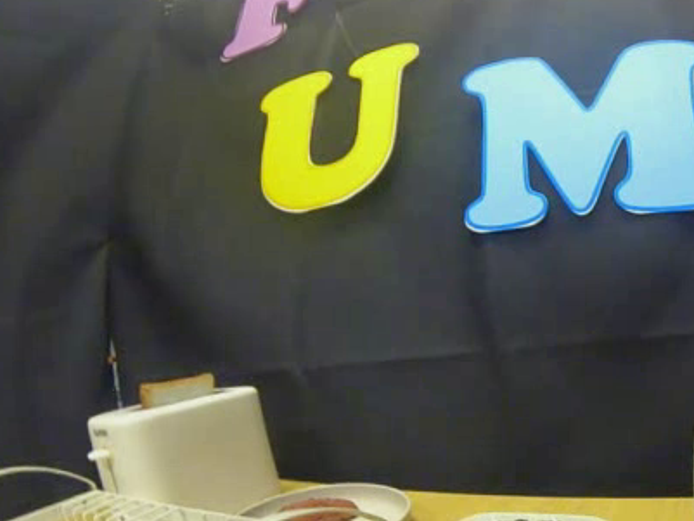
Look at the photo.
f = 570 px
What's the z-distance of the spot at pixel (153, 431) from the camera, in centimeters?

Looks like 55 cm.

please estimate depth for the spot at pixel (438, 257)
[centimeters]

Close to 75 cm.

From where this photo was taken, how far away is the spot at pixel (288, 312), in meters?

The spot at pixel (288, 312) sits about 0.88 m away.

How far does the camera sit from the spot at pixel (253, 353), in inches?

The spot at pixel (253, 353) sits about 36 in away.

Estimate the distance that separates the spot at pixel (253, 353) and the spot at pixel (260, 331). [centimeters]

roughly 4 cm

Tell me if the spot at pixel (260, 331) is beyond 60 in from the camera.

No.

